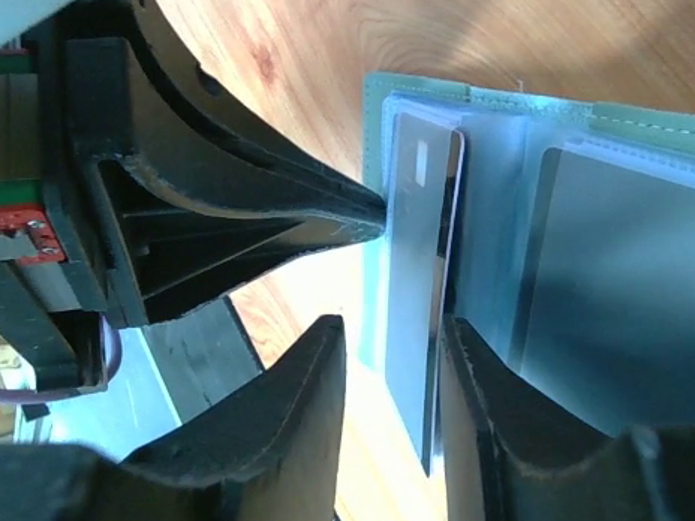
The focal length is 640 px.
Depth-wise, pixel (316, 309) or pixel (240, 280): which comes first? Format: JSON -> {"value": "pixel (240, 280)"}
how far is pixel (196, 258) from pixel (53, 133) in real life
(Unit: inches) Round it. Format: JSON -> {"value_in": 3}
Distance from pixel (316, 309) to pixel (240, 280) (inches)? Round it. Format: JSON -> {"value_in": 3}
Pixel (307, 439) to pixel (258, 83), how far (inches)? Round it. Format: JSON -> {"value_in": 8}
What distance is pixel (258, 83) from the camera at (inches)? Round it. Format: JSON -> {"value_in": 10}
i need the depth for pixel (53, 133)
(Unit: inches) Round it. Format: JSON -> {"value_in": 4}
